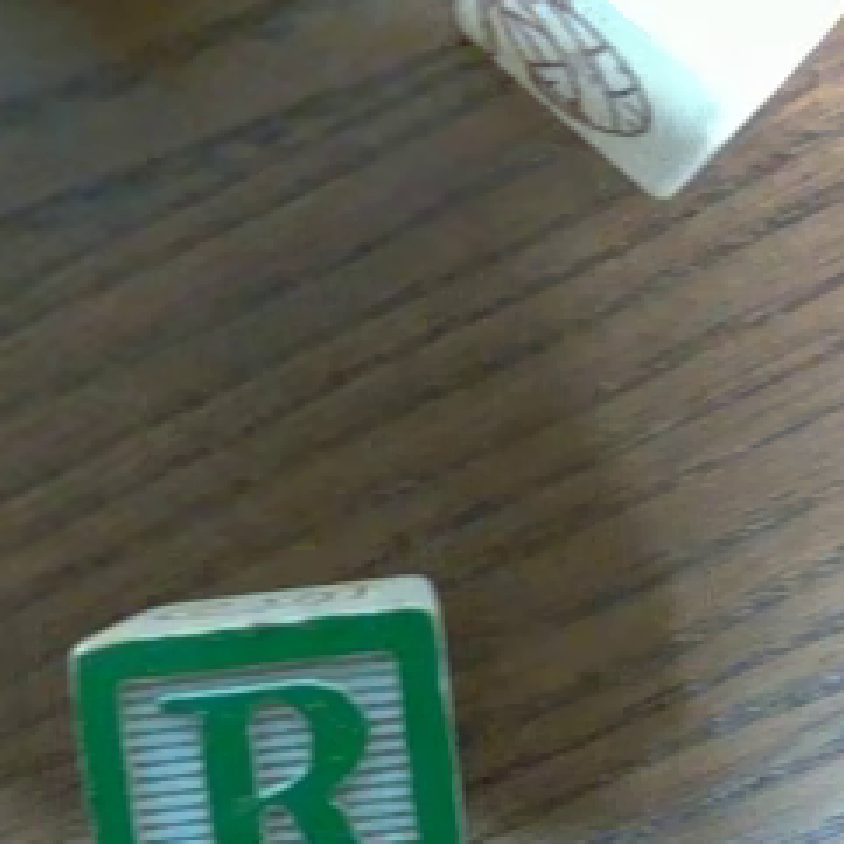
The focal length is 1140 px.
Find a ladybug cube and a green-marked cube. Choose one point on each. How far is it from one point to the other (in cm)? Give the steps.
Ladybug cube: at (656, 33), depth ≈ 8.8 cm
Green-marked cube: at (267, 726), depth ≈ 9.0 cm
Offset in the image plane ≈ 6.2 cm
Depth offset = 9.0 − 8.8 = 0.2 cm
Straight-line distance = √(offset in the image plane² + depth offset²) = √(6.2² + 0.2²) = 6.2 cm
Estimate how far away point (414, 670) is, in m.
0.090
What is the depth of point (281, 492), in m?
0.120
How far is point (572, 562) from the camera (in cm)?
12.0
